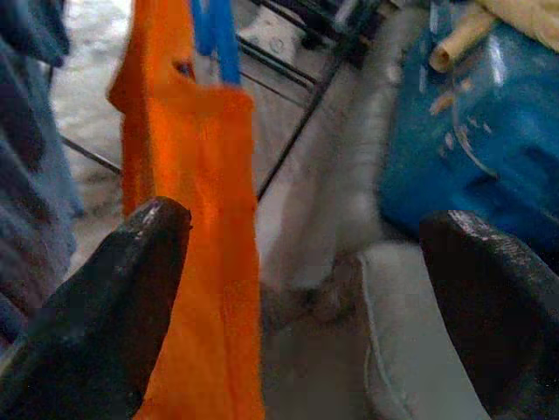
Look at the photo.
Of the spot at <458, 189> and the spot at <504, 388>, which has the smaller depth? The spot at <504, 388>.
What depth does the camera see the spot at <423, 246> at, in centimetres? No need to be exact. 10 cm.
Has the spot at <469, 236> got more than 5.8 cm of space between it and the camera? Yes.
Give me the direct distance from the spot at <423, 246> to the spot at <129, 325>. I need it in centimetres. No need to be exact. 8 cm.
